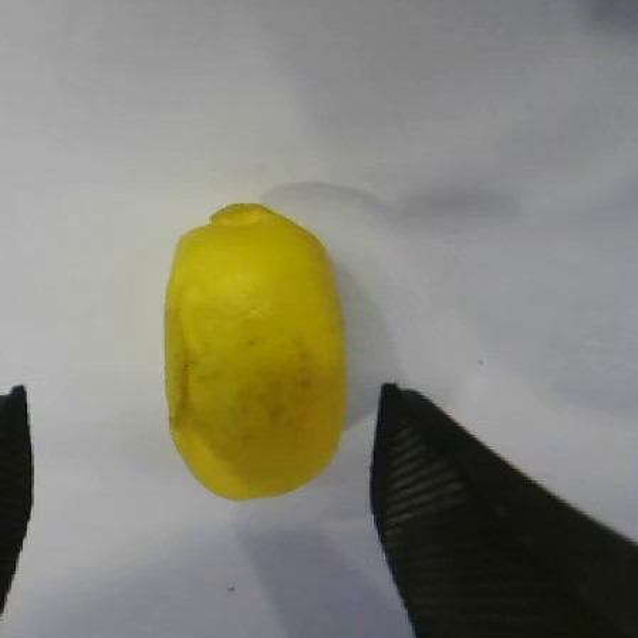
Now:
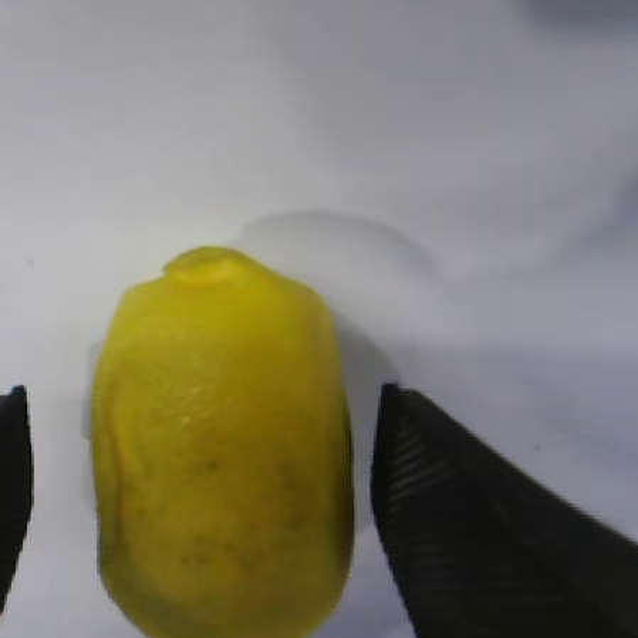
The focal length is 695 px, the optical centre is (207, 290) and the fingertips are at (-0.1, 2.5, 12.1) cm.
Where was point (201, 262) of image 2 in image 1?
[237, 212]
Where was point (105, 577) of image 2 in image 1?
[175, 432]
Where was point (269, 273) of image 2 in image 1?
[286, 220]
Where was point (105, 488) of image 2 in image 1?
[176, 360]
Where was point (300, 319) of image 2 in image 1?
[309, 247]
